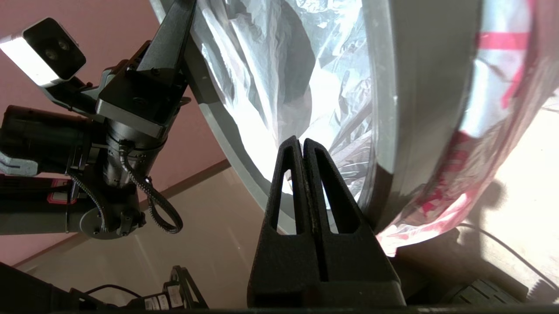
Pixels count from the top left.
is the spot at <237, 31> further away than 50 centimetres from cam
No.
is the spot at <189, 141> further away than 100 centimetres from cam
No.
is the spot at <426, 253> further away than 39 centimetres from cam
Yes.
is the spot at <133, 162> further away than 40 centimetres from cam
No.
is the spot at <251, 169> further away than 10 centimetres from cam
Yes.
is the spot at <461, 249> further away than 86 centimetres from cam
No.
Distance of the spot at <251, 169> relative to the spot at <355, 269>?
19.9 centimetres.
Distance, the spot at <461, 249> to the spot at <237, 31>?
44.2 centimetres.
